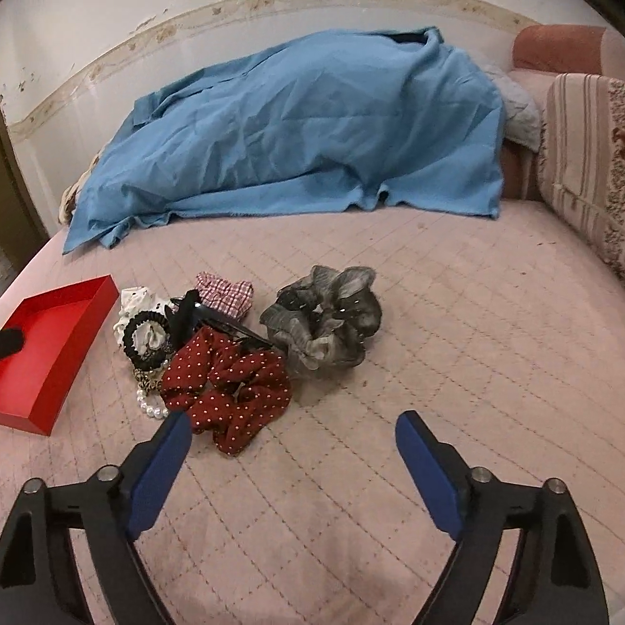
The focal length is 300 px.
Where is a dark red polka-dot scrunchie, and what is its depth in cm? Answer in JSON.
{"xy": [249, 391], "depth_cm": 19.9}
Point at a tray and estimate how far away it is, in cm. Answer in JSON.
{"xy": [46, 361], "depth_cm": 29.0}
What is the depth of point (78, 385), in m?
0.260
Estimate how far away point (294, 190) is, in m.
0.490
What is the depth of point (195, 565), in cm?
13.5
